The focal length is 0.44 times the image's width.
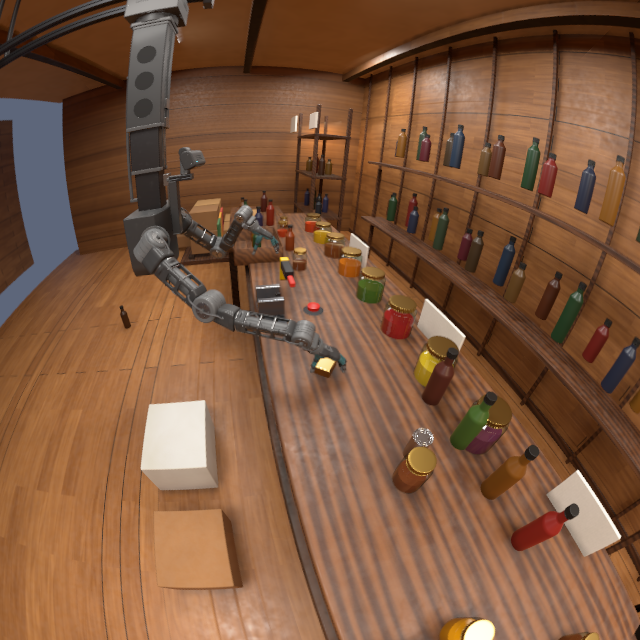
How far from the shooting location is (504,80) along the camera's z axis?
151.9 centimetres

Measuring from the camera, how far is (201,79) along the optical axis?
320.6 centimetres

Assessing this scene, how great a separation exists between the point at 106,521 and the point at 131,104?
2110 mm

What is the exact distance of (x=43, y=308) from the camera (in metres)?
2.602

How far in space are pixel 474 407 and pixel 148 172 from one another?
1.468 m

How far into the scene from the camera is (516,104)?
1.530 meters

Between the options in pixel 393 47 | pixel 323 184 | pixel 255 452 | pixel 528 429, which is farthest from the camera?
pixel 323 184

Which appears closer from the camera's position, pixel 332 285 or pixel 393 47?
pixel 332 285

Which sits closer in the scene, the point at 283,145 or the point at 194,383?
the point at 194,383

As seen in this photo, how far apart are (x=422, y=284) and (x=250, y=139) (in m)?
3.807

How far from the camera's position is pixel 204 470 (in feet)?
3.998

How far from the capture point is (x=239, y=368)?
7.284 ft

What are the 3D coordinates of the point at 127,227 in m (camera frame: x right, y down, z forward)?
(-0.754, -0.362, 0.873)

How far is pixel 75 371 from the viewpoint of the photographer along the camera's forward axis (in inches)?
74.13

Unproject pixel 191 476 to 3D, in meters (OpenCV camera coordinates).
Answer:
(-0.691, 0.842, 1.231)

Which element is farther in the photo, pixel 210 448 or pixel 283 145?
pixel 283 145

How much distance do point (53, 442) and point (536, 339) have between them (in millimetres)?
3423

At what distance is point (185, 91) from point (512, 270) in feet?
17.865

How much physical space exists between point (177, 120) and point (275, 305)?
4.595 m

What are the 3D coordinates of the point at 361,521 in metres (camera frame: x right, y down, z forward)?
(0.115, 0.556, 0.627)

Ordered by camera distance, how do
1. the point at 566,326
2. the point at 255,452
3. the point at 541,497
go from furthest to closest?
the point at 255,452 > the point at 566,326 > the point at 541,497

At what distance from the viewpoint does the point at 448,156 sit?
6.161ft

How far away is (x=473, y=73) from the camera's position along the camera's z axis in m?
1.810
